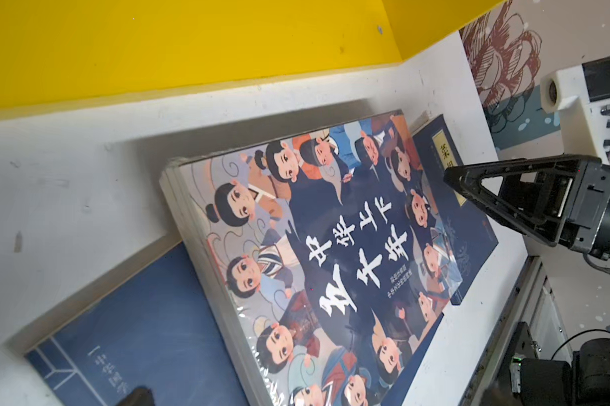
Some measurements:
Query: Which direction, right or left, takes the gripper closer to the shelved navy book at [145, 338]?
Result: Left
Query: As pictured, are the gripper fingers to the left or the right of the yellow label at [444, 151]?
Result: Left
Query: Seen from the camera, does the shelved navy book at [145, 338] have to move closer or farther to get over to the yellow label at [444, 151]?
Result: Farther
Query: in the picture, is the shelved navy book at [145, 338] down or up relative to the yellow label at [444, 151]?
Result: Down
